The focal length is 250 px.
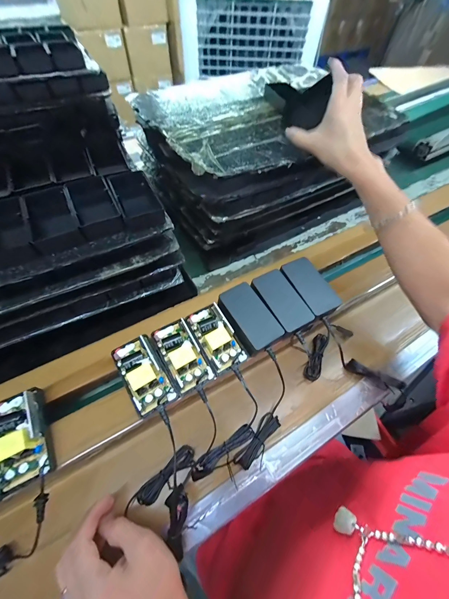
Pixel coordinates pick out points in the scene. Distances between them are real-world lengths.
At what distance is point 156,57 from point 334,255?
210.3cm

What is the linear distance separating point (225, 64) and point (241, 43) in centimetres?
9.2

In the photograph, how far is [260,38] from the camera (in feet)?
3.179

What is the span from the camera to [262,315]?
333 mm

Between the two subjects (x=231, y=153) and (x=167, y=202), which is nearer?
(x=231, y=153)

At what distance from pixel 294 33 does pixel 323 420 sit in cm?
136.7

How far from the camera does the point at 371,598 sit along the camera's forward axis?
170 millimetres

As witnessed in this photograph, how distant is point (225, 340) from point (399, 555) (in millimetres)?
231

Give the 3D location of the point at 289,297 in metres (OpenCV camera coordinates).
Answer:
(0.093, -0.002, 0.349)

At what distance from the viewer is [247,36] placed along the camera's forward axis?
0.966m

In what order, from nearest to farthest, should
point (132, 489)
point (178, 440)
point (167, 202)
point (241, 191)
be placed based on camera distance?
point (132, 489) → point (178, 440) → point (241, 191) → point (167, 202)

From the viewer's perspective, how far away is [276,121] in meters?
0.436

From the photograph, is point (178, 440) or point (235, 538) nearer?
point (178, 440)

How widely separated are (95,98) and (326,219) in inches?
20.73

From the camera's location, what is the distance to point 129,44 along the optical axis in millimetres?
1555

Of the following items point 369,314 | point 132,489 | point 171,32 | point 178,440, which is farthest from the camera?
point 171,32

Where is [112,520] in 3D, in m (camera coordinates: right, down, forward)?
(-0.114, 0.224, 0.249)

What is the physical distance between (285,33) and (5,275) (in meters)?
1.318

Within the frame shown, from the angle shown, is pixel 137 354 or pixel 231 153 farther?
pixel 231 153

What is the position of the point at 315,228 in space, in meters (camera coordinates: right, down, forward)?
(0.208, -0.163, 0.563)

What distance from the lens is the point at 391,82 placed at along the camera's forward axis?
47.53 inches

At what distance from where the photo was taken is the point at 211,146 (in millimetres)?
390

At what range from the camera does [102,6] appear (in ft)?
4.455
